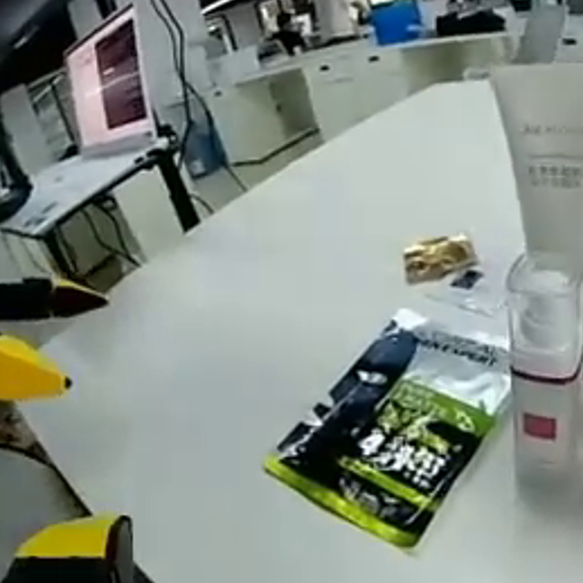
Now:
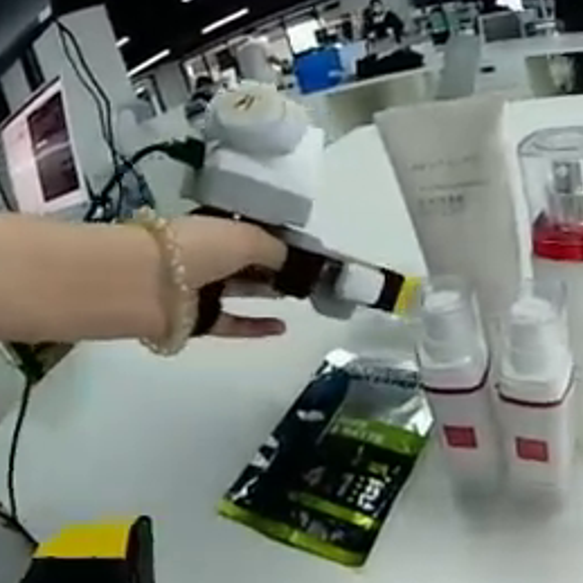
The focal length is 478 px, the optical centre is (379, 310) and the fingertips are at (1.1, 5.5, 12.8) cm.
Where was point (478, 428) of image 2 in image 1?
[560, 421]
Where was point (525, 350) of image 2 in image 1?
out of view
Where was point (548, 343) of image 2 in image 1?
out of view
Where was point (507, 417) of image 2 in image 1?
out of view
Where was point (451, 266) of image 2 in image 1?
[557, 244]
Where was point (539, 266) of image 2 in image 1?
out of view
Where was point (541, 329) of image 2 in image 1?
out of view
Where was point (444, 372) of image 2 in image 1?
[540, 358]
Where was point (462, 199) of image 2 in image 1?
[578, 173]
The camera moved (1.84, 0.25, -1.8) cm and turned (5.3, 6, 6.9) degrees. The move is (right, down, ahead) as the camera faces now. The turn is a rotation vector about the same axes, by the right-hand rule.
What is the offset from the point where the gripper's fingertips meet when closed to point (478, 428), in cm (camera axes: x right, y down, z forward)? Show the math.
Match in image 1: (560, 421)
Lens distortion: too large to triangulate
Depth ≈ 20.9 cm
Right of the camera ≈ 4.5 cm
Down from the camera ≈ 5.4 cm
From the fingertips = (right, down, depth) − fingertips = (4.5, 5.4, 20.9) − (1.1, 5.5, 12.8) = (3.4, -0.1, 8.1) cm
Between the fingers? no
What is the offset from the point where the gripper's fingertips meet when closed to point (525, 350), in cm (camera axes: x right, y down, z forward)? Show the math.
Match in image 1: out of view, so can't triangulate
Depth ≈ 17.2 cm
Right of the camera ≈ 5.5 cm
Down from the camera ≈ 1.5 cm
From the fingertips = (right, down, depth) − fingertips = (5.5, 1.5, 17.2) − (1.1, 5.5, 12.8) = (4.4, -4.0, 4.4) cm
Between the fingers? no
